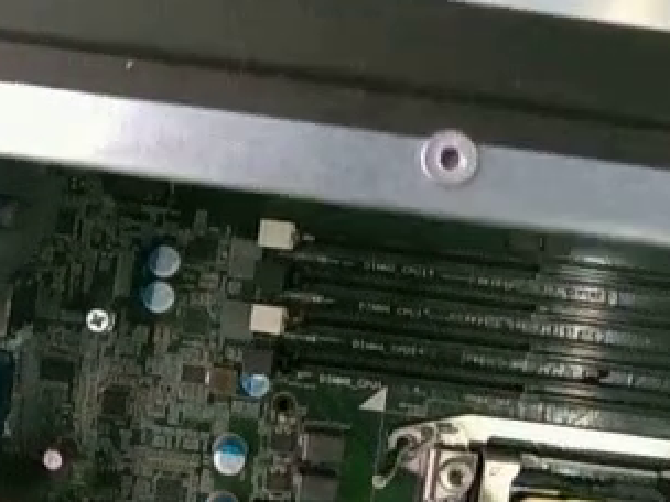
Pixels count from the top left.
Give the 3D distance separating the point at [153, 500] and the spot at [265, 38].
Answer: 0.175 m
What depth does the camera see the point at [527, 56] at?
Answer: 0.076 m
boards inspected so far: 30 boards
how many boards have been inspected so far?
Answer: 30 boards
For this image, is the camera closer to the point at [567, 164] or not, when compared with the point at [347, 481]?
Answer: yes
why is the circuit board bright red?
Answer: it's not red, it's green
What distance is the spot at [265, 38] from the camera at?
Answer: 0.074 m
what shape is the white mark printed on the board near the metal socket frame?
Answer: a triangle
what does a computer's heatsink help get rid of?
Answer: heat from the chips
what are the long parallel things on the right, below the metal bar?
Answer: memory slots
